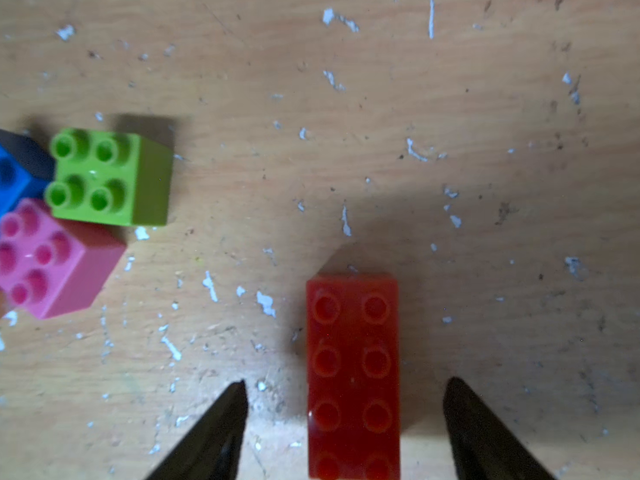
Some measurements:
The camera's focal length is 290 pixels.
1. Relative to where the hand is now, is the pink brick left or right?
left
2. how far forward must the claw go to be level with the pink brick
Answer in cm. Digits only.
2.7
